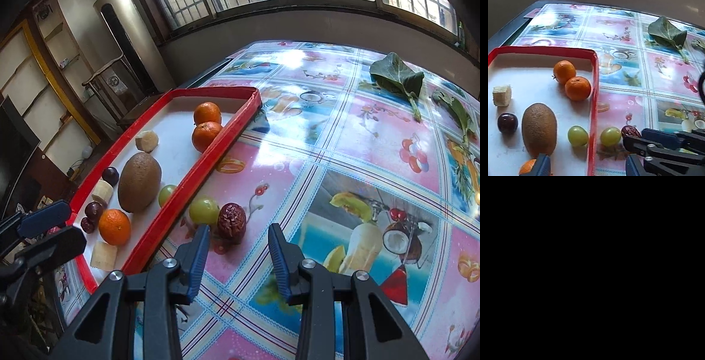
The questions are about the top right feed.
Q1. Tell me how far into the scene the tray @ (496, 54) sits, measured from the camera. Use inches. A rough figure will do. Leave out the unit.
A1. 12

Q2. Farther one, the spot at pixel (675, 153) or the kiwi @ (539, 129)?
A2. kiwi @ (539, 129)

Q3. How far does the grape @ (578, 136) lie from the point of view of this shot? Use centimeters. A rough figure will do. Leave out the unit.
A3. 19

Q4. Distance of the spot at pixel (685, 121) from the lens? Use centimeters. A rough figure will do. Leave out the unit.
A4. 25

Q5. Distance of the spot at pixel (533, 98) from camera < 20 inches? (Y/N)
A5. Y.

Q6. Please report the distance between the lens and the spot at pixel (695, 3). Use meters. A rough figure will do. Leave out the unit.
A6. 1.07

